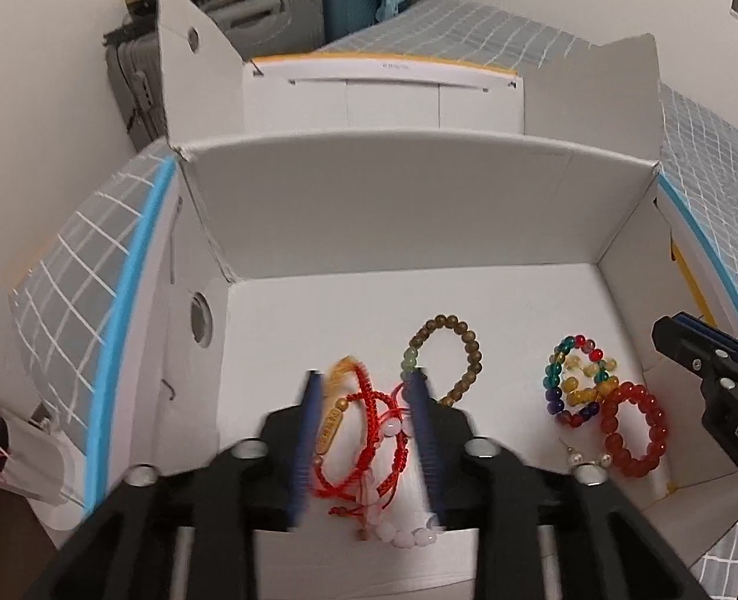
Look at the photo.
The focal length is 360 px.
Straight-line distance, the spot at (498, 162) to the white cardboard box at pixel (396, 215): 7 cm.
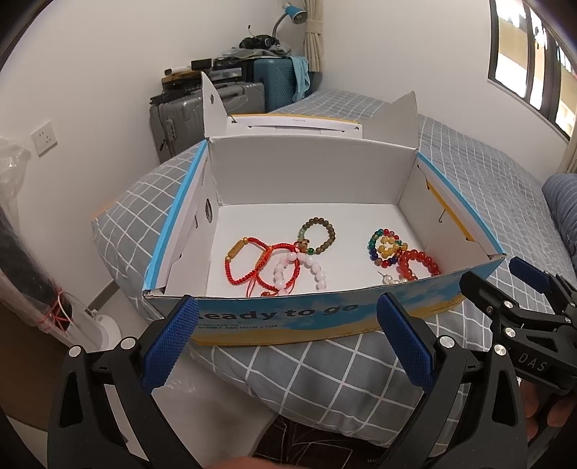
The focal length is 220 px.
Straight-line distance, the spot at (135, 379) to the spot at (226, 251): 25 cm.
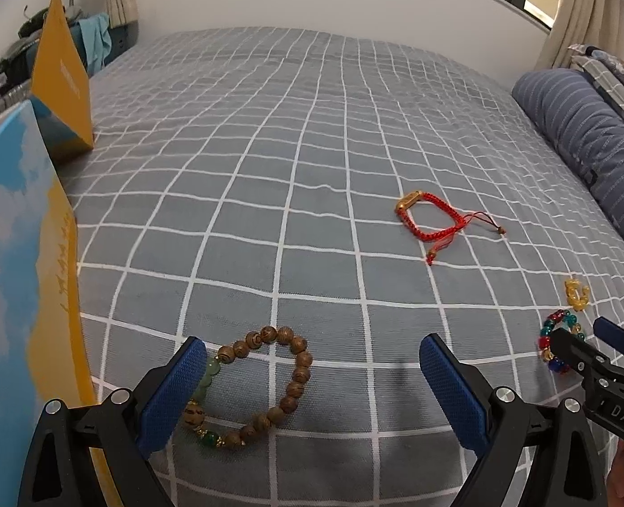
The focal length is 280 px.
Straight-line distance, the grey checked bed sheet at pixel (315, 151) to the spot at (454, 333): 21 cm.
